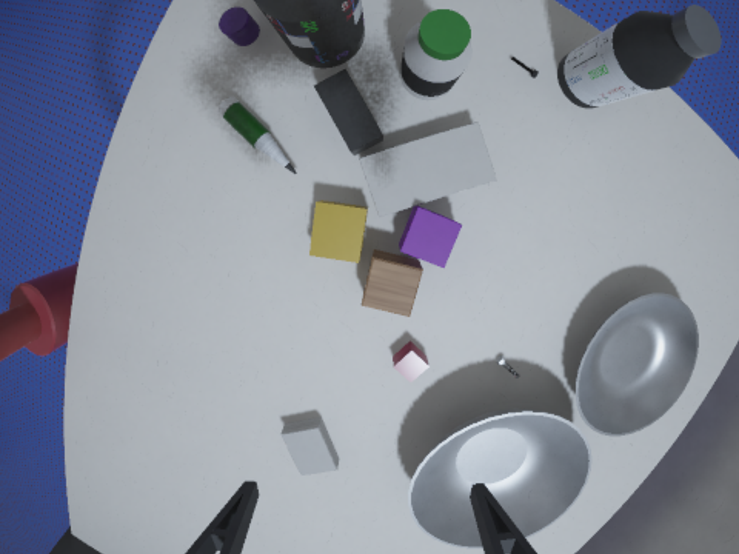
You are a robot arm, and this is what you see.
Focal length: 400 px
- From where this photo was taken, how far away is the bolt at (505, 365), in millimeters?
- 342 millimeters
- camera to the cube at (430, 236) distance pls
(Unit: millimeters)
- 288 millimeters
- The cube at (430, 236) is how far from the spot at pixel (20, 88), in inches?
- 62.7 inches
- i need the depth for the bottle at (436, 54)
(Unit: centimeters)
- 20.3 centimeters
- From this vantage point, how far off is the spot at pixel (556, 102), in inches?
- 11.5 inches
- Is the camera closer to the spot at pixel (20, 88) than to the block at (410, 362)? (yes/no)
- no
